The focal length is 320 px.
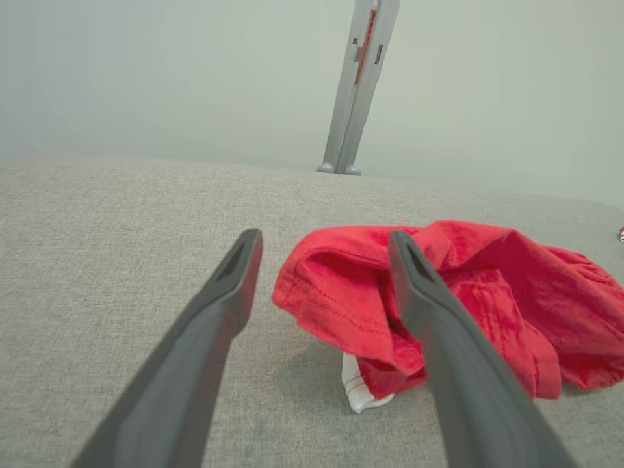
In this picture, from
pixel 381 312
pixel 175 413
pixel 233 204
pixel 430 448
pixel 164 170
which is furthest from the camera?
pixel 164 170

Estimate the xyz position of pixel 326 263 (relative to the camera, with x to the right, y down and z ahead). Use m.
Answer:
(0.007, 0.013, 0.145)

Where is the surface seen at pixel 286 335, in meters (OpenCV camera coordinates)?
(-0.017, 0.068, 0.214)

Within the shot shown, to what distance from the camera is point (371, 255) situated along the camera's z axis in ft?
0.478

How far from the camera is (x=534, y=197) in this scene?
1.617ft

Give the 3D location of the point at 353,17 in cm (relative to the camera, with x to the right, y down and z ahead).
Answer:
(7.6, -39.3, 55.4)

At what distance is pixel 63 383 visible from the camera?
0.557 ft

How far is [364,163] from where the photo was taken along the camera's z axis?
2.451ft

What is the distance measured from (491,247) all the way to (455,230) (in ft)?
0.089

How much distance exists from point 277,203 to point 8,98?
2.007 ft

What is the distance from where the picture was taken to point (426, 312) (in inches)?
3.10

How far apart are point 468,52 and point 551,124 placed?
0.311 m

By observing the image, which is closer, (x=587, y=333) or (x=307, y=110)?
(x=587, y=333)

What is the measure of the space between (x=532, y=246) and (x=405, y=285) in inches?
5.50

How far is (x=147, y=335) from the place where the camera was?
0.198m

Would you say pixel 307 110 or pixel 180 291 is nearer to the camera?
pixel 180 291

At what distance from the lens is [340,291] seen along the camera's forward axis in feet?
0.469

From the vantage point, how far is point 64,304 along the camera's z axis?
0.671ft

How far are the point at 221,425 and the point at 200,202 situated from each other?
0.674 feet

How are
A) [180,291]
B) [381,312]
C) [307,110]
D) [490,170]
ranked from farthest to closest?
[490,170], [307,110], [180,291], [381,312]

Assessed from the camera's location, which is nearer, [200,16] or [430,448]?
[430,448]

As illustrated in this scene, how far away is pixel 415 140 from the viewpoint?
28.54 inches

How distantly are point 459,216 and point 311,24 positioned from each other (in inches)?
17.09
